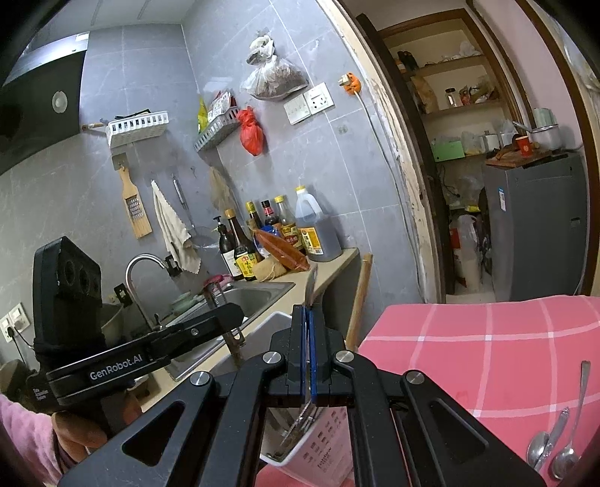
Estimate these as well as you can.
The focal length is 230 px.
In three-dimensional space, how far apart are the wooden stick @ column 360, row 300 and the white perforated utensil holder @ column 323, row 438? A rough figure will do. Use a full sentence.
Taking depth into account, the wooden stick @ column 360, row 300 and the white perforated utensil holder @ column 323, row 438 are 0.11 m apart.

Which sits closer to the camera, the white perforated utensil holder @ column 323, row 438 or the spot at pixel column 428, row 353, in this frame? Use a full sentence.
In the depth comparison of the white perforated utensil holder @ column 323, row 438 and the spot at pixel column 428, row 353, the closer one is the white perforated utensil holder @ column 323, row 438.

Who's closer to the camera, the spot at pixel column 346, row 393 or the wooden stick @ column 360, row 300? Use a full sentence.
From the camera's viewpoint, the closer of the spot at pixel column 346, row 393 and the wooden stick @ column 360, row 300 is the spot at pixel column 346, row 393.

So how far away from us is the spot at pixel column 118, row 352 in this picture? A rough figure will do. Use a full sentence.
Along the camera's viewing axis, the spot at pixel column 118, row 352 is 0.07 m out.

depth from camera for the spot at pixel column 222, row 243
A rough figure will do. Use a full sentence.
The spot at pixel column 222, row 243 lies at roughly 0.86 m from the camera.

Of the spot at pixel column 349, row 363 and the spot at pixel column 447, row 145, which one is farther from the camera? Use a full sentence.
Given the spot at pixel column 447, row 145 and the spot at pixel column 349, row 363, the farther one from the lens is the spot at pixel column 447, row 145.

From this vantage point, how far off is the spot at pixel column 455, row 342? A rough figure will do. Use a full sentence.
Relative to the camera, the spot at pixel column 455, row 342 sits at a depth of 0.25 m.

